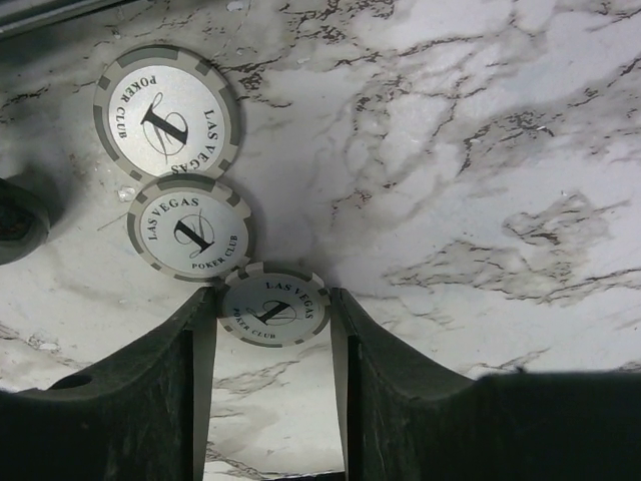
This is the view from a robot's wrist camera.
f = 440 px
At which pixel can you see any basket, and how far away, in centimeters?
The camera can't see the basket from here.
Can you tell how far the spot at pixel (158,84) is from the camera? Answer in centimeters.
11.2 centimetres.
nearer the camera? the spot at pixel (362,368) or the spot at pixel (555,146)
The spot at pixel (362,368).
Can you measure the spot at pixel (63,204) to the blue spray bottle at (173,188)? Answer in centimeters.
I can't tell, because I don't see any blue spray bottle.
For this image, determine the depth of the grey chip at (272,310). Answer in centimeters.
15.3 centimetres.
